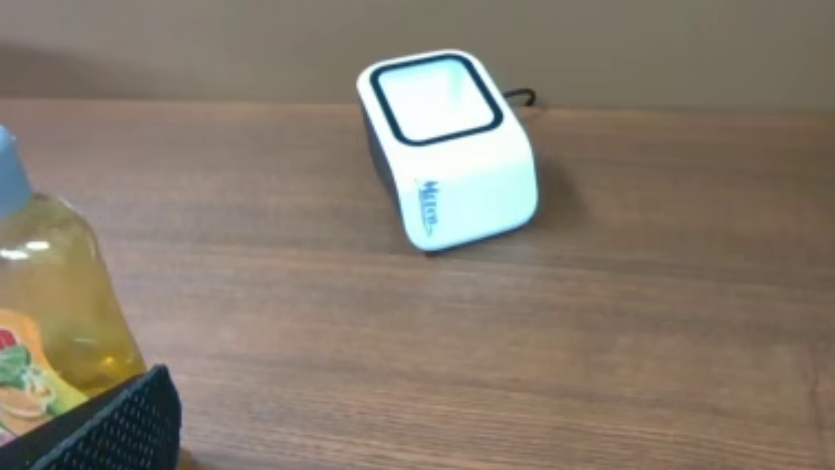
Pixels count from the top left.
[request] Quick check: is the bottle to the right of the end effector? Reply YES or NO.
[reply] NO.
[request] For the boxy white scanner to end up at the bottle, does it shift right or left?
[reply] left
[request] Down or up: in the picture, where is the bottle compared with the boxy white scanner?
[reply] down
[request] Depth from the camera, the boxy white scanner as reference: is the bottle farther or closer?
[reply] closer
